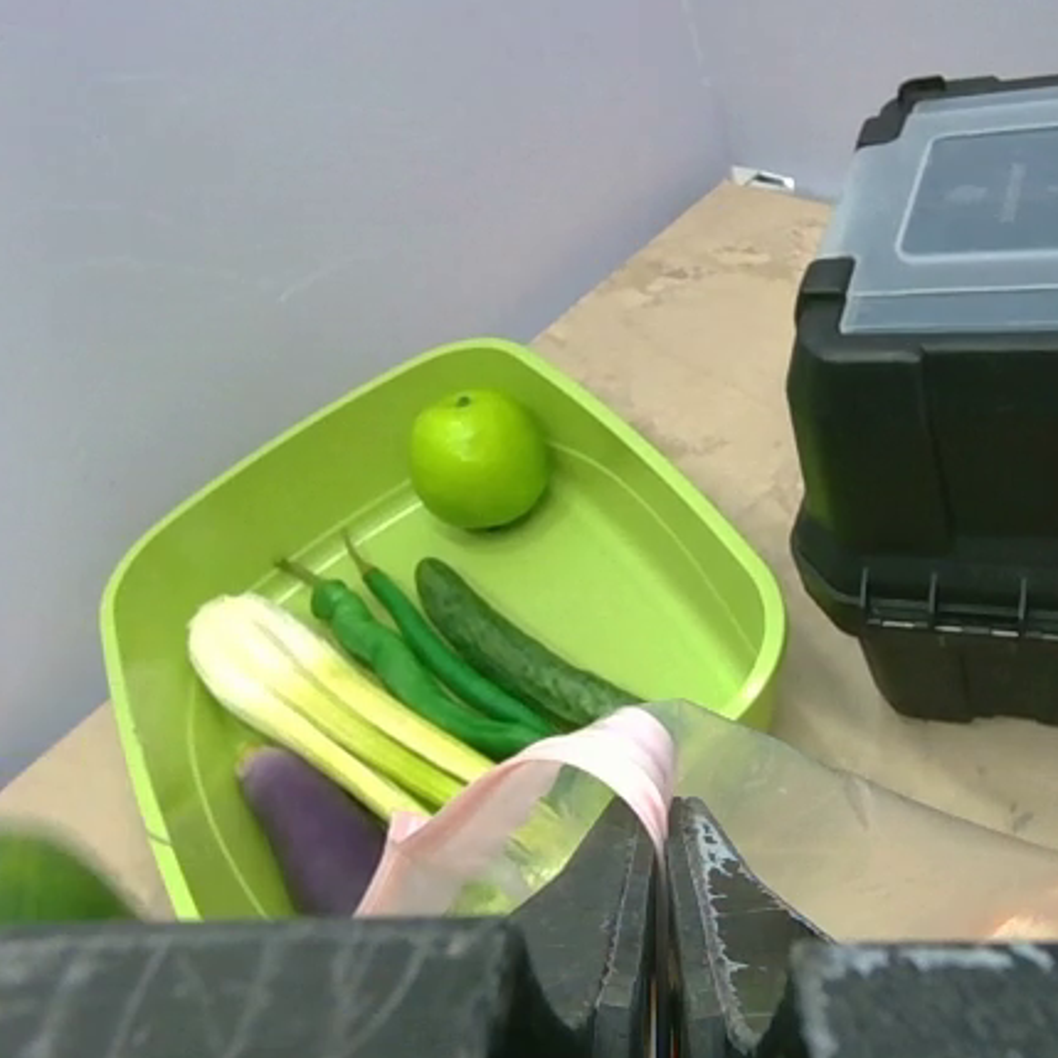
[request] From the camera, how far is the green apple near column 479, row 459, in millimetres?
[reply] 598 mm
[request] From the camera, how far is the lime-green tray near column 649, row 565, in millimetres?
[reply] 578 mm
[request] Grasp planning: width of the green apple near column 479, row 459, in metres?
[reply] 0.08 m
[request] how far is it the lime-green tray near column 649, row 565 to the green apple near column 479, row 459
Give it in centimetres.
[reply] 11 cm
